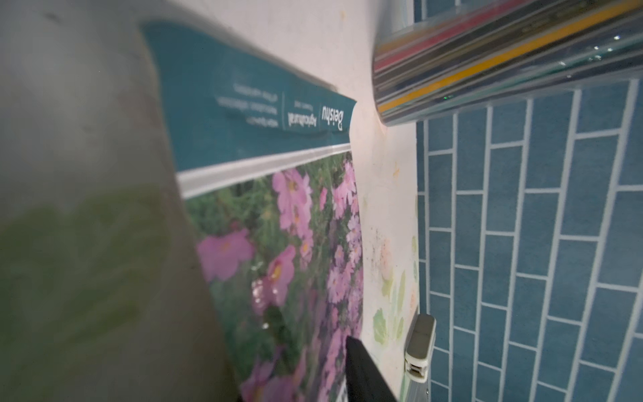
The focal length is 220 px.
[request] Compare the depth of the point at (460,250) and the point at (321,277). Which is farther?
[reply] The point at (460,250)
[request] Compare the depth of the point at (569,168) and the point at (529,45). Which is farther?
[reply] The point at (569,168)
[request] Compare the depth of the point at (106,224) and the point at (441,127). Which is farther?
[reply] The point at (441,127)
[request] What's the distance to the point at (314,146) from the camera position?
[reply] 101 mm
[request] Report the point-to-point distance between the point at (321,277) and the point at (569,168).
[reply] 381 mm
